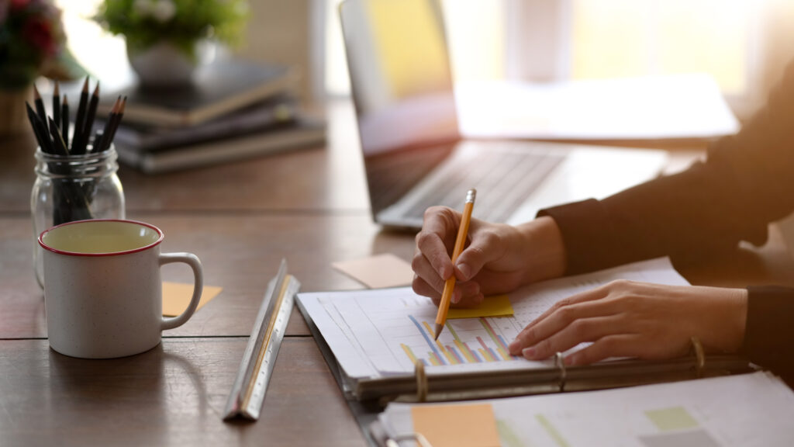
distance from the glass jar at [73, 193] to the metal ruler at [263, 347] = 228 millimeters
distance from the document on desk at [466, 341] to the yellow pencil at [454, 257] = 88 millimeters
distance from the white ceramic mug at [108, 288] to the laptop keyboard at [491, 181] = 551 millimeters
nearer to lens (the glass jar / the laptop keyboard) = the glass jar
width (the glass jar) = 90 millimeters
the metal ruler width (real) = 23 millimeters
